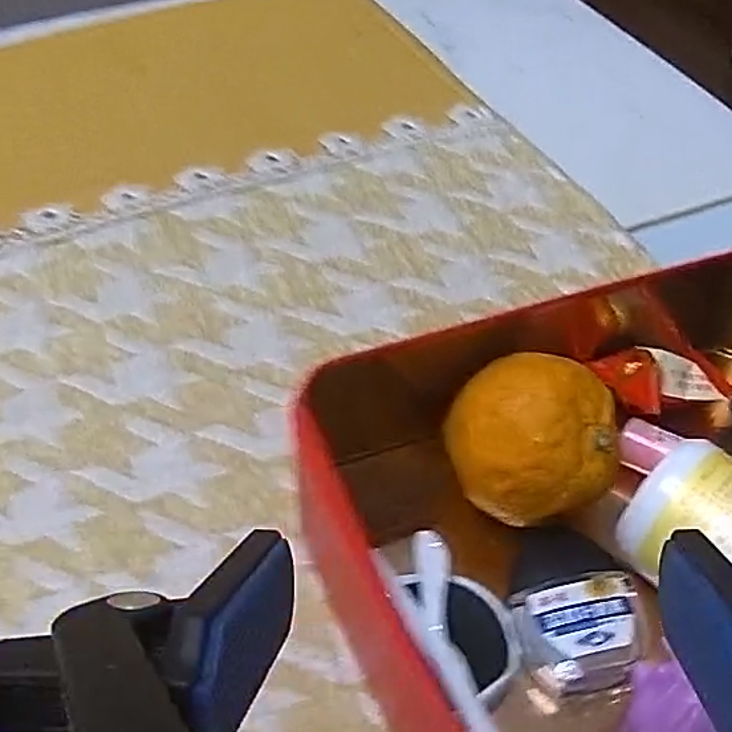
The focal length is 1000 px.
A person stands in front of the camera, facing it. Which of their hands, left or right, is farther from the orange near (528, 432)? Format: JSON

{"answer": "right"}

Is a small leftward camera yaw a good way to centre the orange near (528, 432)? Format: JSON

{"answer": "no"}

